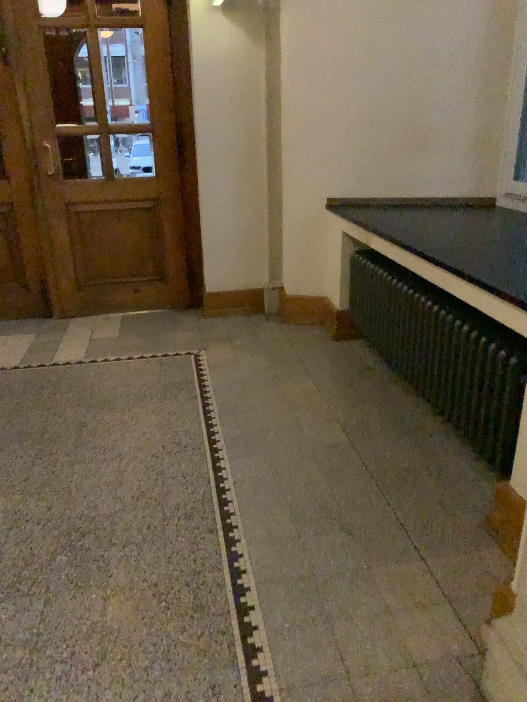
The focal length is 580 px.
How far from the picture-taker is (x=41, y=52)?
4.04 meters

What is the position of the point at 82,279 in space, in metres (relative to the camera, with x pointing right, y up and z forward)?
(-1.44, 0.51, 4.66)

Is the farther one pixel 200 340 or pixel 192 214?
pixel 192 214

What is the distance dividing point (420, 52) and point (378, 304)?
1657mm

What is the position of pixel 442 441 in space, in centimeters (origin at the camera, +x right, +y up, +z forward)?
(86, -47, 279)

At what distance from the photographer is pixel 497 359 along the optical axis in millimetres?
2174

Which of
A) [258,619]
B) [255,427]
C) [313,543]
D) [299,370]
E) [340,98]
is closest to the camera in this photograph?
[258,619]

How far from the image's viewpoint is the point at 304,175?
4141mm

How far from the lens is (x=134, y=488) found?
250 cm

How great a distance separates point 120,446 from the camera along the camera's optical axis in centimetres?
281

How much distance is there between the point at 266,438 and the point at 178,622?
1.14m

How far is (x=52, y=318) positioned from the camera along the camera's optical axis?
4.70m

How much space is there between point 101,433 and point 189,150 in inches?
99.8

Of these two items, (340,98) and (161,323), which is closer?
(340,98)

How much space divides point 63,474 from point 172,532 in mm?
681

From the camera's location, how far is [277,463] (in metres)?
2.65

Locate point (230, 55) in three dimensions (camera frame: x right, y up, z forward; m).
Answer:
(-0.22, 2.02, 4.07)

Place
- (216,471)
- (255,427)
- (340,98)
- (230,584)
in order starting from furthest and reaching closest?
1. (340,98)
2. (255,427)
3. (216,471)
4. (230,584)

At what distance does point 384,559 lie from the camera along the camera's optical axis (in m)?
2.06

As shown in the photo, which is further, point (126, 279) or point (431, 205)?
point (126, 279)

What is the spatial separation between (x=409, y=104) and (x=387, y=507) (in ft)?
8.82

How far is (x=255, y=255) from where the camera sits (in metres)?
4.55

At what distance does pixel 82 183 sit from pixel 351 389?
2.60 m
